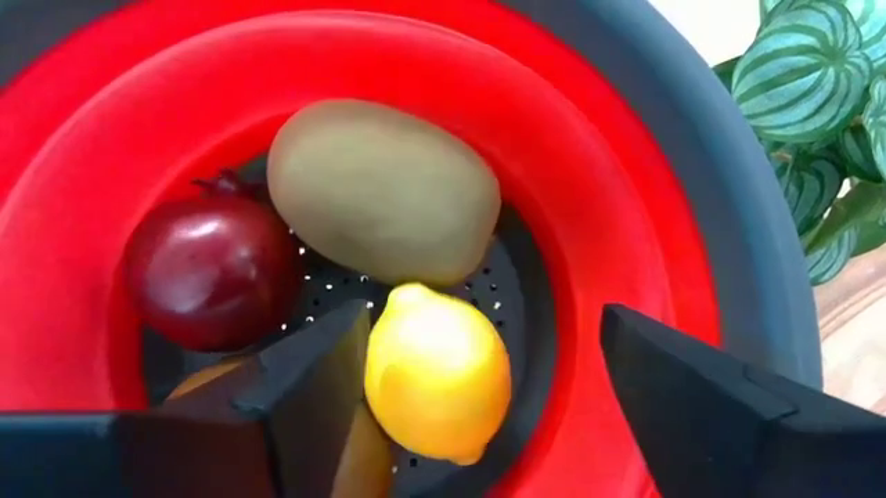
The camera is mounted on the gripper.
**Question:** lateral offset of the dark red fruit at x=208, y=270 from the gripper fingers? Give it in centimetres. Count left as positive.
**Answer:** 7.2

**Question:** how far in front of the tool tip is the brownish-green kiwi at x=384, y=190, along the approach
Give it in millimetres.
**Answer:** 20

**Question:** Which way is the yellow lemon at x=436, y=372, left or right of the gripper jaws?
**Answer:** left

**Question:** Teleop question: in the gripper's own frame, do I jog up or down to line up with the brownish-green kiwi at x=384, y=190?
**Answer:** up

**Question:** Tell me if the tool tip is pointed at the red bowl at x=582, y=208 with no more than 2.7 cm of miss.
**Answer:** no

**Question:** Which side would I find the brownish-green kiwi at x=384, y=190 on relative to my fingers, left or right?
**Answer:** left

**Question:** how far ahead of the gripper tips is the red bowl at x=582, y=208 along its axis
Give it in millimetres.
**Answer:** 30

